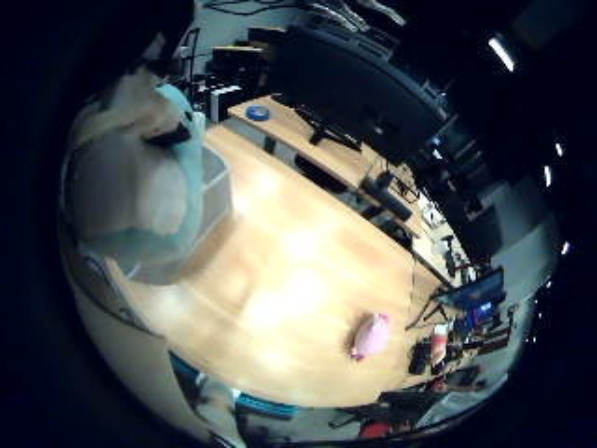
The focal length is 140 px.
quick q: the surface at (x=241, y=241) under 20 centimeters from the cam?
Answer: no
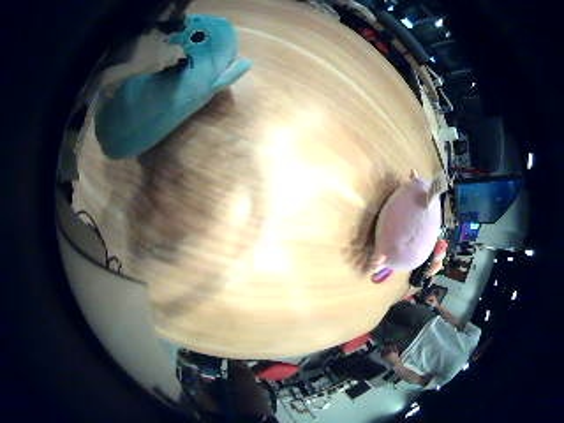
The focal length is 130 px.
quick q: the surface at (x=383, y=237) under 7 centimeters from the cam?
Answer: no
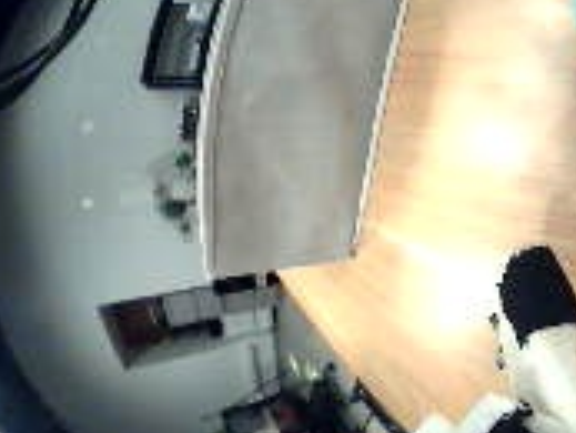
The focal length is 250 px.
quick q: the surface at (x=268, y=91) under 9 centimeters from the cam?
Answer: no
